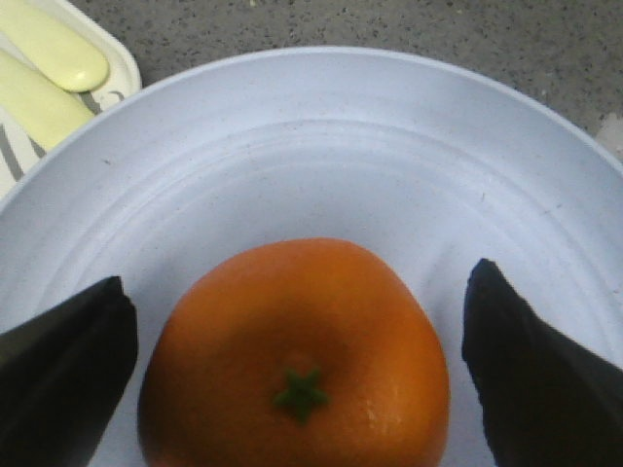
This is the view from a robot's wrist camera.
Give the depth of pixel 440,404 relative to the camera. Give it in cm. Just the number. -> 10.1
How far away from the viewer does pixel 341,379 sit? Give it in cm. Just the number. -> 9.4
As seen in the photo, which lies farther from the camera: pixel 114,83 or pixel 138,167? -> pixel 114,83
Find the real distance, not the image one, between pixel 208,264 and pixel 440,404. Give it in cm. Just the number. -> 9.4
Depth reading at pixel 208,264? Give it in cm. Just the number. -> 16.8
